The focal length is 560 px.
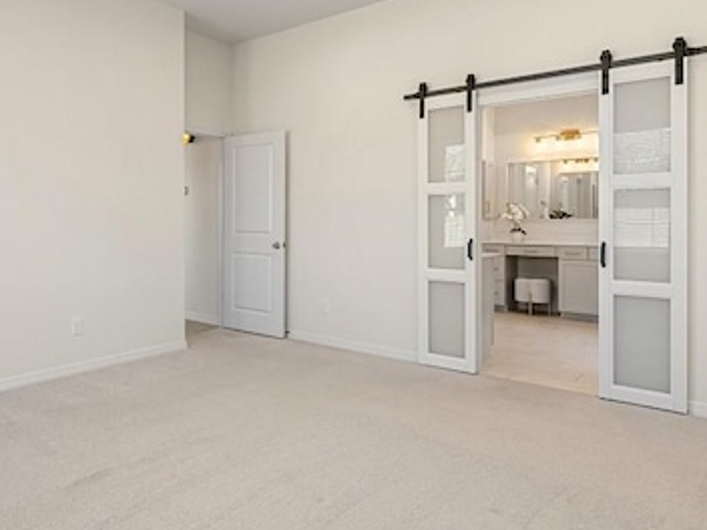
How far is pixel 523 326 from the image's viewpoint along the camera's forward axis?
23.3 feet

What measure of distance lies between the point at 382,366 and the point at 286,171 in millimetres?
2227

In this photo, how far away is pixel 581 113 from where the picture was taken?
7685 mm

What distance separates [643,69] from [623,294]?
1522 mm

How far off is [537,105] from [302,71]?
366 centimetres

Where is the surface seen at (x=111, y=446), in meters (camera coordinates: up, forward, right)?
(-0.99, 2.97, -1.33)

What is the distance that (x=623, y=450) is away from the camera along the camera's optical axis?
3373 millimetres

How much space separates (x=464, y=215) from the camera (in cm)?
485

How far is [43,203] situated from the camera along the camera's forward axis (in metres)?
4.01

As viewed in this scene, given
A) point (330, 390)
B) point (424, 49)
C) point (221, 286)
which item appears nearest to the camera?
point (330, 390)

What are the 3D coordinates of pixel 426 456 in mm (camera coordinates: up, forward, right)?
(-988, 3104, 354)

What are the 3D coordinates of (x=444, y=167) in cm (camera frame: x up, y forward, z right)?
(84, 492, 74)

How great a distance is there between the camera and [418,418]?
3.70 meters

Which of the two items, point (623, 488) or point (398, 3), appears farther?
point (398, 3)

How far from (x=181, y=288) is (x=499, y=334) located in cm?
353

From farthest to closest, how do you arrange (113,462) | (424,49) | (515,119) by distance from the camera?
(515,119) → (424,49) → (113,462)

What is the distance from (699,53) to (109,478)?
4276mm

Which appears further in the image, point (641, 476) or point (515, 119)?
point (515, 119)

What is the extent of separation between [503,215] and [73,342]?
6.03m

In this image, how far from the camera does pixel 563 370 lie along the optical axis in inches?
199

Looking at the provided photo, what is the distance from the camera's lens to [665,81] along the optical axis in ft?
13.2

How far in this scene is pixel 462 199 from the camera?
484 cm

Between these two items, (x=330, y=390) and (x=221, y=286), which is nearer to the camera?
(x=330, y=390)
